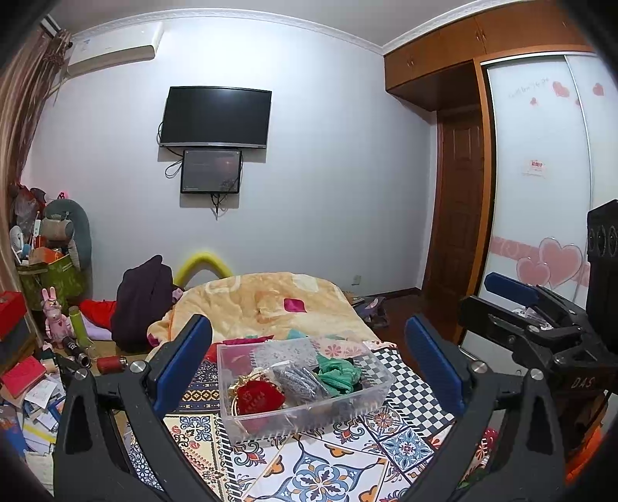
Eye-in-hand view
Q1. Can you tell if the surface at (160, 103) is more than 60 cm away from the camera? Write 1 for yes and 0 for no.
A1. 1

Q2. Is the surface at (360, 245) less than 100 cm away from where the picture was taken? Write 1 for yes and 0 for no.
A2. 0

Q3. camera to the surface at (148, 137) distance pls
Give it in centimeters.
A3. ~119.1 cm

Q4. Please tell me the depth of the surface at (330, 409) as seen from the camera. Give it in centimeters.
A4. ~27.3 cm

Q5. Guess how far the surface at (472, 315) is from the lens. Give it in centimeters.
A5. ~10.5 cm

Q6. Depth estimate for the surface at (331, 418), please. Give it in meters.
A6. ~0.284 m

